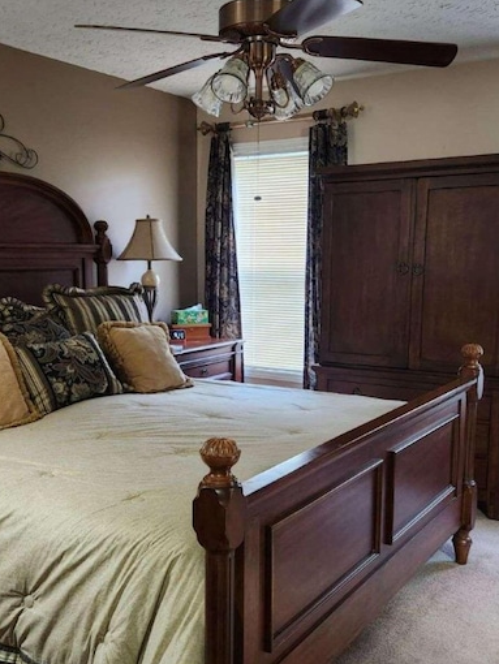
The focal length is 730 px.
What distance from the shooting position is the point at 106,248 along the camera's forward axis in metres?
4.53

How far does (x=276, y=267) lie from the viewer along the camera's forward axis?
201 inches

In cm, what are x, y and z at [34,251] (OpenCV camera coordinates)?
(-120, -44, 403)

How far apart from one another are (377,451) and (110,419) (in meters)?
1.10

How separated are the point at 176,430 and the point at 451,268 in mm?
2023

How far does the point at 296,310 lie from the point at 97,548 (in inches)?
131

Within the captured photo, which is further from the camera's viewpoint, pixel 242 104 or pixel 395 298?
pixel 395 298

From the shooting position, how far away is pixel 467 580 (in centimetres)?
325

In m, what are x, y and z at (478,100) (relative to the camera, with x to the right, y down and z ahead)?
(1.32, -1.33, 4.35)

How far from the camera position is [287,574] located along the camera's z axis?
6.40 feet

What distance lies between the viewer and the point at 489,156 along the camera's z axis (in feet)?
12.8

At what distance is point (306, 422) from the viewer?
9.45ft

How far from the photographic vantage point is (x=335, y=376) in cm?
444

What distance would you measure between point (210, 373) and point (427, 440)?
76.2 inches

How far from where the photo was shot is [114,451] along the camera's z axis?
8.16ft

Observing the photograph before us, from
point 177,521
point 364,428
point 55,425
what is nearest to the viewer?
point 177,521

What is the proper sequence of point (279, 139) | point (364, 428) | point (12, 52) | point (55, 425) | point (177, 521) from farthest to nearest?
point (279, 139), point (12, 52), point (55, 425), point (364, 428), point (177, 521)

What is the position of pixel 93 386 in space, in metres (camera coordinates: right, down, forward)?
(-0.71, 0.25, 3.28)

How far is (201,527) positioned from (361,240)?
2.97 m

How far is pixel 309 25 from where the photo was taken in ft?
7.65

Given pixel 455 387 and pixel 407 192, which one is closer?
pixel 455 387

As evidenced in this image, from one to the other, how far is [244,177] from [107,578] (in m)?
3.74

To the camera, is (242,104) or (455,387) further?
(455,387)
